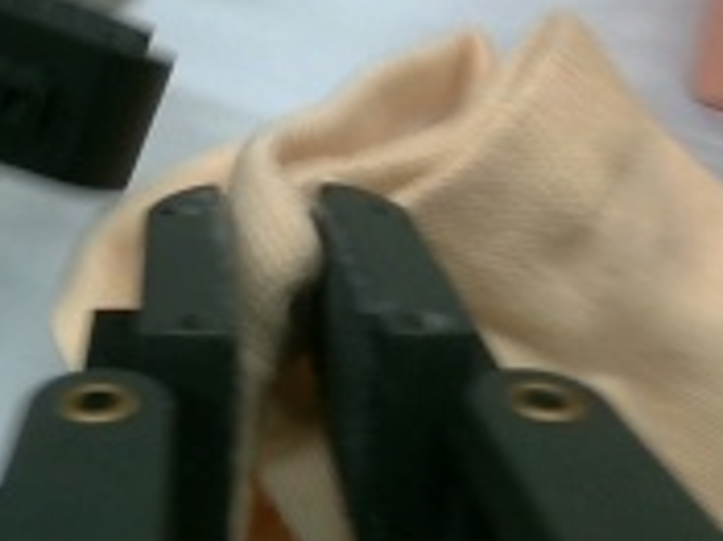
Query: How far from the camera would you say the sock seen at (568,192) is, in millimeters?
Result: 110mm, roughly.
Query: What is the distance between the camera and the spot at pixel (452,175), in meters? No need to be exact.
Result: It's about 0.10m away.
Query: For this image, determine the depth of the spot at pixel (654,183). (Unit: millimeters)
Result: It's roughly 120mm from the lens.
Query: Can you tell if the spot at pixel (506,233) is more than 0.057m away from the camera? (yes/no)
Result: Yes.
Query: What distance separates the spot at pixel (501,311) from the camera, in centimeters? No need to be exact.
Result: Somewhere near 11cm.
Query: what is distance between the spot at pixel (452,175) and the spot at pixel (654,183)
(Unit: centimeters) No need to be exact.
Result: Best guess: 3cm.
